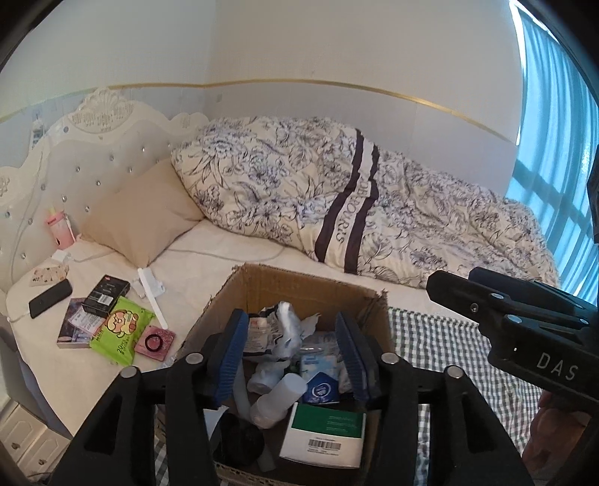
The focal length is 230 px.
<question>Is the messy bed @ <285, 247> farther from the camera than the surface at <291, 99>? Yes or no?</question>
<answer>no</answer>
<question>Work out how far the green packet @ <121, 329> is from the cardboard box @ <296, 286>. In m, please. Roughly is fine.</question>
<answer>approx. 0.33 m</answer>
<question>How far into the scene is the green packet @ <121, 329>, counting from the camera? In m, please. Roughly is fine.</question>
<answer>approx. 0.33 m</answer>
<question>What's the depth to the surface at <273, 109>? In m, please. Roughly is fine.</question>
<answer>approx. 1.16 m</answer>
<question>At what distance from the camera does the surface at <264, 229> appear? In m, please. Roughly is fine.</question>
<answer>approx. 0.65 m</answer>
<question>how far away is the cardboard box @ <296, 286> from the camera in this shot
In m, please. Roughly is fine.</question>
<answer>approx. 0.34 m</answer>
